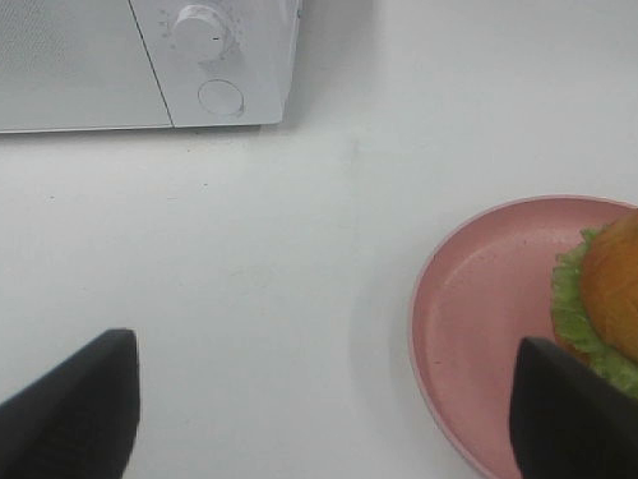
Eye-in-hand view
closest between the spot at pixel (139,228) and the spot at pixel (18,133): the spot at pixel (139,228)
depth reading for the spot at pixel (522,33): 584 mm
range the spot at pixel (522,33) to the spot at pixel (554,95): 92 mm
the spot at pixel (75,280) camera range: 449 mm
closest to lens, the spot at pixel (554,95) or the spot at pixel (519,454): the spot at pixel (519,454)
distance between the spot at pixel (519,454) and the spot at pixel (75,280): 389 mm
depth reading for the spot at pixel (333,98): 550 mm
